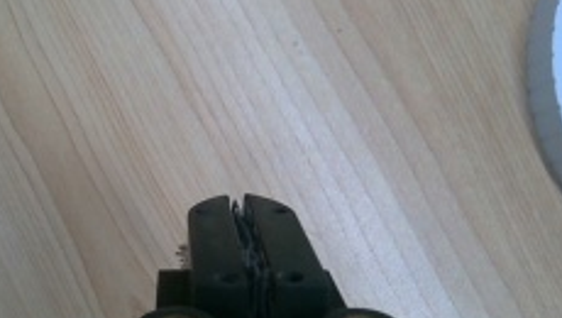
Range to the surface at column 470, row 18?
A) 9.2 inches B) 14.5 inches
A) 9.2 inches
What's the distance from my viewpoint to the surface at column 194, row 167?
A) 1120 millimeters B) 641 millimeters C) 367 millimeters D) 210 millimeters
D) 210 millimeters
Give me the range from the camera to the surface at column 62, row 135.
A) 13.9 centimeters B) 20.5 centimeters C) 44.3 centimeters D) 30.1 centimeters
B) 20.5 centimeters
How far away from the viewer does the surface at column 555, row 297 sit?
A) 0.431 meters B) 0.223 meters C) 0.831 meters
B) 0.223 meters
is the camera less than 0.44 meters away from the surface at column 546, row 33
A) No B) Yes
B) Yes
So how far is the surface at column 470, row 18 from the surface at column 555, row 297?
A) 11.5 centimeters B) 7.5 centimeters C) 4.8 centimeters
A) 11.5 centimeters
